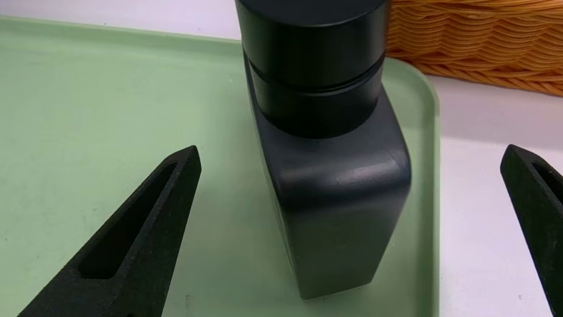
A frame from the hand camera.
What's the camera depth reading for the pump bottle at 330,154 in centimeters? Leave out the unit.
9.8
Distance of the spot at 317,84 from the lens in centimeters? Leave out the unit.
8.3
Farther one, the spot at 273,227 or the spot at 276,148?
spot at 273,227
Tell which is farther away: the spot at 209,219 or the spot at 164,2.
spot at 164,2
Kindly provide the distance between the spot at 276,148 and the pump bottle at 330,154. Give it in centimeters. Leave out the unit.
1.3
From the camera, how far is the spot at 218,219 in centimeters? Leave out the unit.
20.2
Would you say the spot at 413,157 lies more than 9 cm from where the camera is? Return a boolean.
True
